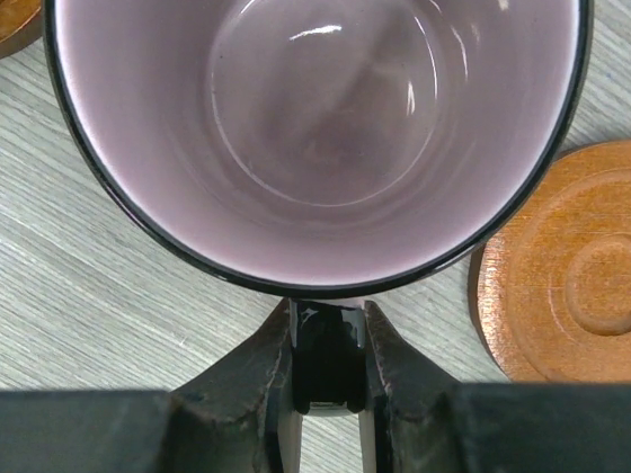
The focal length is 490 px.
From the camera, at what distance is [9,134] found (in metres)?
0.183

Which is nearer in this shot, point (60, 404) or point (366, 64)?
point (60, 404)

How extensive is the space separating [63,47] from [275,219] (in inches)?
2.81

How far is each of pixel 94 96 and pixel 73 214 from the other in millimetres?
115

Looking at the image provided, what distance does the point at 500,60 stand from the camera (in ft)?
0.339

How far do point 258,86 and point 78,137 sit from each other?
0.283 ft

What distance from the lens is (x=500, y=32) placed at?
10.2 centimetres

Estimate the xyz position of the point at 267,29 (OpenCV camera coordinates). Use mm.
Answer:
(-15, -65, 156)

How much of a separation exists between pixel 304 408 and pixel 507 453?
78mm

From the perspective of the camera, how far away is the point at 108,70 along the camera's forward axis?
0.303ft

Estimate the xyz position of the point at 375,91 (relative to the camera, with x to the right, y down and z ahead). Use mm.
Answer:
(20, -47, 159)

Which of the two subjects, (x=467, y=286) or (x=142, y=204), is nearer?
(x=142, y=204)

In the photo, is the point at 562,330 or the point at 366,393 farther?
the point at 562,330

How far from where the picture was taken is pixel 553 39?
8.3 cm

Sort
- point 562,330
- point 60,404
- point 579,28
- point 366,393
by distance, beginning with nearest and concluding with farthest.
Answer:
point 60,404, point 579,28, point 366,393, point 562,330

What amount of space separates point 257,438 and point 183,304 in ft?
0.413

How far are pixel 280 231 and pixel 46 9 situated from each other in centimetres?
6.5

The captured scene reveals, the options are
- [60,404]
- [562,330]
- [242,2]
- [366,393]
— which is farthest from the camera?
[562,330]

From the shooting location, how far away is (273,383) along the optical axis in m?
0.084

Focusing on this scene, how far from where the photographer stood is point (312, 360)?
0.346ft

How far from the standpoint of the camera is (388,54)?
15.6 cm

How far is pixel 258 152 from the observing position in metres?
0.162

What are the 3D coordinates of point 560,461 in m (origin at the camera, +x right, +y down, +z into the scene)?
(0.016, 0.014, 0.030)
